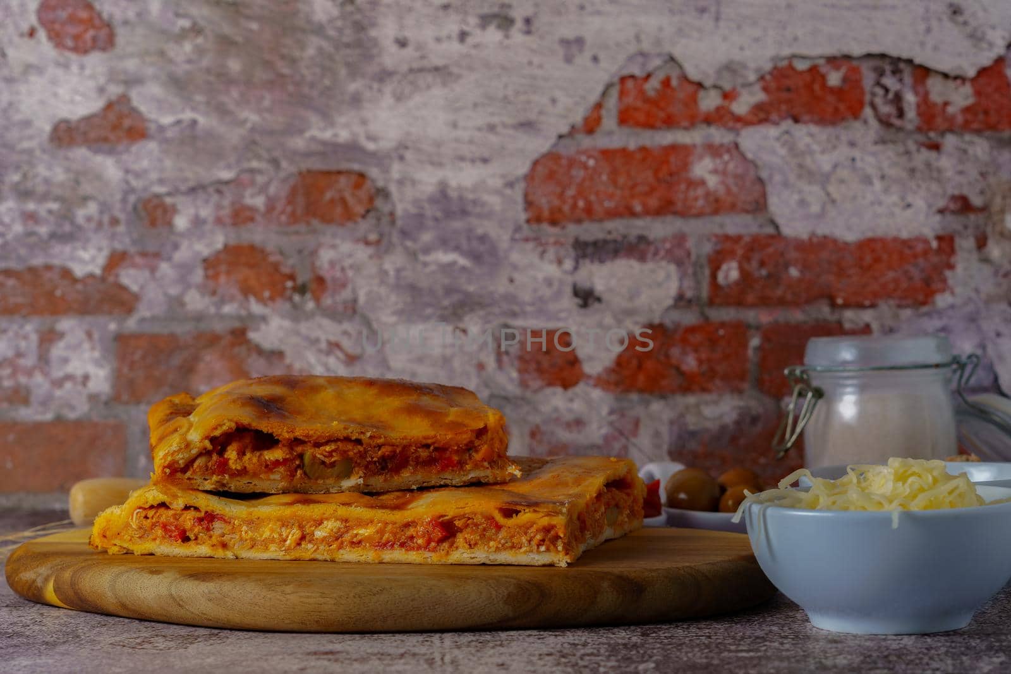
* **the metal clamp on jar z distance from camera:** 93cm.
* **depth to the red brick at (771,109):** 105cm.
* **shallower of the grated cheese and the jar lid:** The grated cheese.
